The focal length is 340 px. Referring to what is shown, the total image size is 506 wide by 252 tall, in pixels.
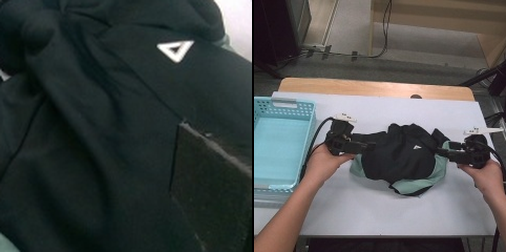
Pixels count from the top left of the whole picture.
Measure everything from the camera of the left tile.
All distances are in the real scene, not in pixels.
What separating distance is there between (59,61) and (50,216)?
8.8 cm

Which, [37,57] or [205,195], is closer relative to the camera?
[205,195]

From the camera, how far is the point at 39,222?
0.151 m

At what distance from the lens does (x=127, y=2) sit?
0.273 m

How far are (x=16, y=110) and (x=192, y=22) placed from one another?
15.3cm

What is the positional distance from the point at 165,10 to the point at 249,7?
205 mm

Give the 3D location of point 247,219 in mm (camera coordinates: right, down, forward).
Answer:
(24, 19, 76)

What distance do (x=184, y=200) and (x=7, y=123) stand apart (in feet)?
0.370

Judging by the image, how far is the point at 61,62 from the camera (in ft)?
0.636

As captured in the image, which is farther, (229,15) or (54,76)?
(229,15)

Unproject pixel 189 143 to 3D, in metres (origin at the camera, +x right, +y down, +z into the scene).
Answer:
(0.016, 0.005, 0.099)

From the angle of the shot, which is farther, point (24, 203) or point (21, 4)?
point (21, 4)

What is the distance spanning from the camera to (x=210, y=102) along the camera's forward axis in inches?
9.01

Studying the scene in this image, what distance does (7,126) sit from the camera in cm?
17.6

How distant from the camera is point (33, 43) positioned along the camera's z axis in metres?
0.197

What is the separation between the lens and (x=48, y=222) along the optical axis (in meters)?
0.153

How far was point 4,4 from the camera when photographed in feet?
0.671

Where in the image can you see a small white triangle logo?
[175, 50]
